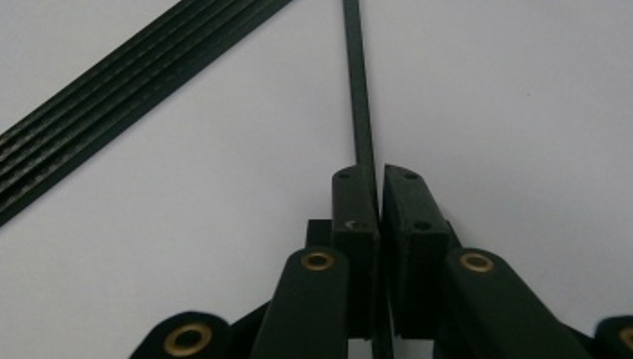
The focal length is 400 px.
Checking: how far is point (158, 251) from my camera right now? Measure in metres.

0.120

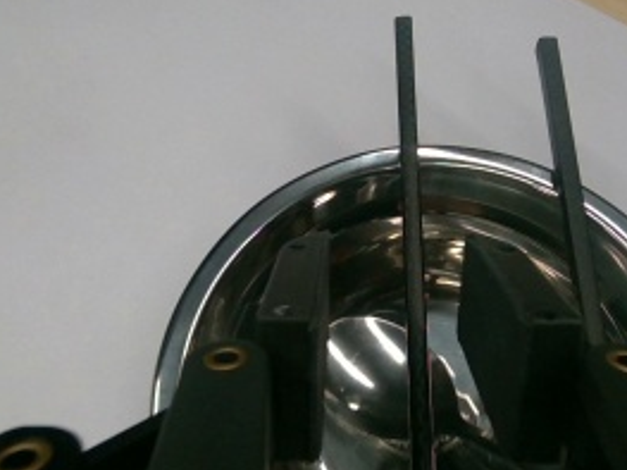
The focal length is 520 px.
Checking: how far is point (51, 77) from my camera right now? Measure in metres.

0.276

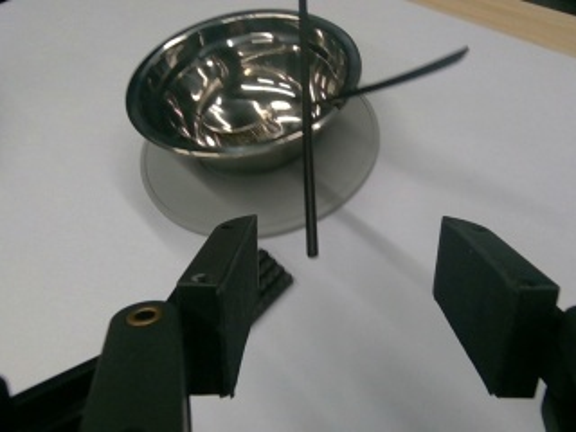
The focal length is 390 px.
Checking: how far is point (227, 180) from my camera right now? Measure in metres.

0.246

